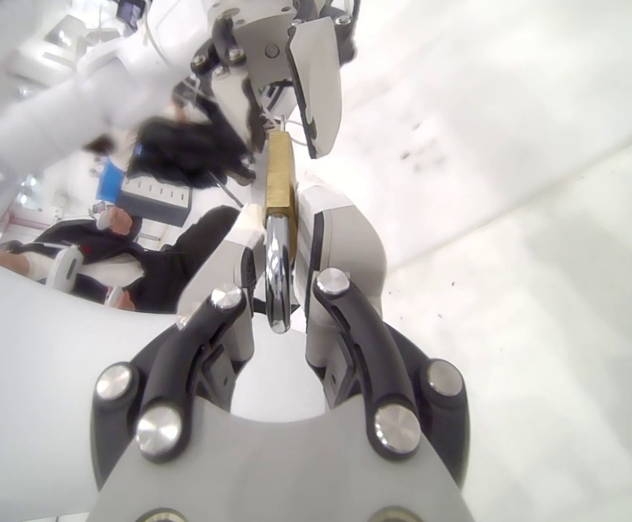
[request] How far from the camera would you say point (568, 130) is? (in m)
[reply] 0.219 m
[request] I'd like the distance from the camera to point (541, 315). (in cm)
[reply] 22.3 cm
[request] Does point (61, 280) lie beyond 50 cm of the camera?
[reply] yes
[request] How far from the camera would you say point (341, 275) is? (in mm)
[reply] 91 mm
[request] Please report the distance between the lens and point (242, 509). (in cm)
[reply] 5.4 cm
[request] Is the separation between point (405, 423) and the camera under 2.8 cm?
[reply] no
